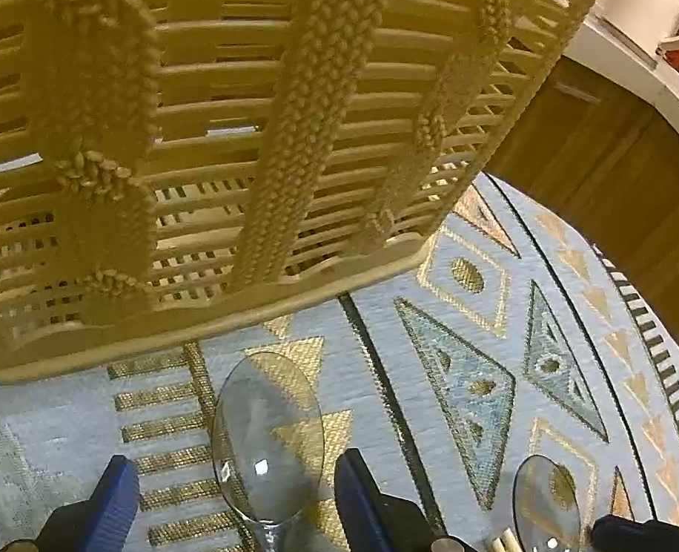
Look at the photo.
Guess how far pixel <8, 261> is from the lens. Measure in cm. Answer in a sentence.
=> Pixel <8, 261> sits 8.1 centimeters from the camera.
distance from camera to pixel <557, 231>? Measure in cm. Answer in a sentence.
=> The depth of pixel <557, 231> is 26.1 centimeters.
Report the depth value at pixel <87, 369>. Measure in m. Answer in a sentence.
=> From the lens, pixel <87, 369> is about 0.125 meters away.
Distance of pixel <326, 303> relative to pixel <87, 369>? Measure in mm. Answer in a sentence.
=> distance from pixel <87, 369> to pixel <326, 303> is roughly 88 millimeters
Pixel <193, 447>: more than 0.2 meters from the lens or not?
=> nope
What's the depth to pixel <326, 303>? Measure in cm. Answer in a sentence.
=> The depth of pixel <326, 303> is 17.0 centimeters.
